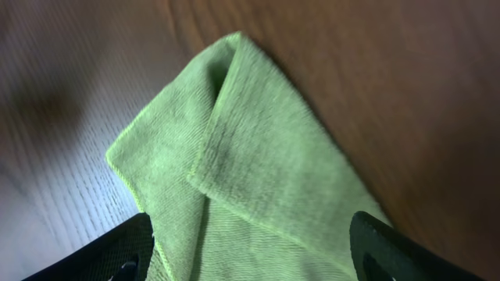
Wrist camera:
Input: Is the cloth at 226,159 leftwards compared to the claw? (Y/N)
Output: Y
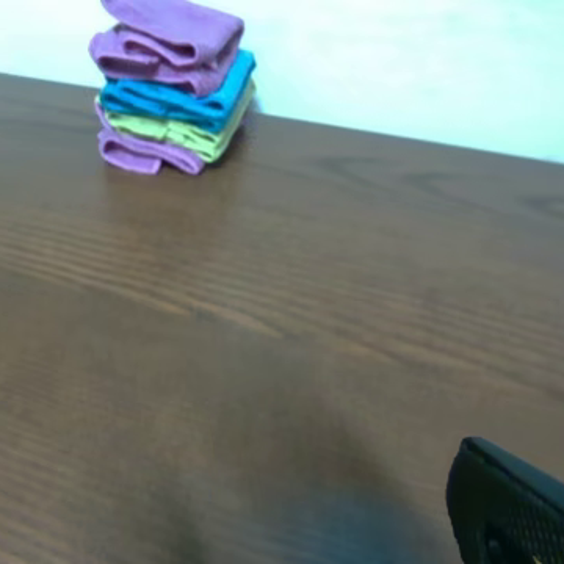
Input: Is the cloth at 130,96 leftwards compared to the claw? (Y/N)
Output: Y
